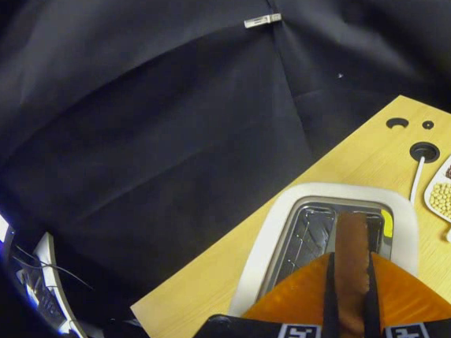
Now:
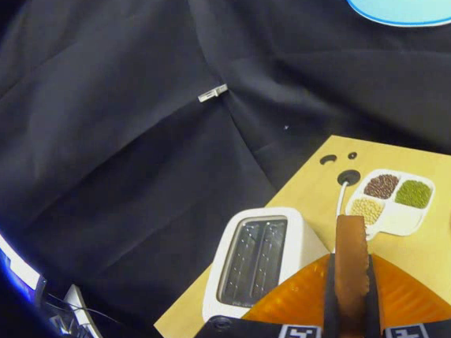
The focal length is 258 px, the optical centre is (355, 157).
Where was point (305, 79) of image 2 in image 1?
[389, 22]
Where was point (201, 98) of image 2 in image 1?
[247, 23]
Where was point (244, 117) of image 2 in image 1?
[294, 54]
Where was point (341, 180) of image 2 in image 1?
[416, 153]
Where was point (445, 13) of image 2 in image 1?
out of view
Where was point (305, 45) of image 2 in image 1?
out of view
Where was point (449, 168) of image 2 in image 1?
out of view
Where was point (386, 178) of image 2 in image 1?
out of view
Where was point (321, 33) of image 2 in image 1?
out of view
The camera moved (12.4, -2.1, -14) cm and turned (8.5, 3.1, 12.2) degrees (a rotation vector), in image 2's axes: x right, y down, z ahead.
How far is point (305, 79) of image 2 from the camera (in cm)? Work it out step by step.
In image 1: (389, 22)
Lens distortion: too large to triangulate
Depth: about 70.1 cm
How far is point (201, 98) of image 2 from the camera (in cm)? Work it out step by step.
In image 1: (247, 23)
Lens distortion: too large to triangulate
Depth: about 72.1 cm
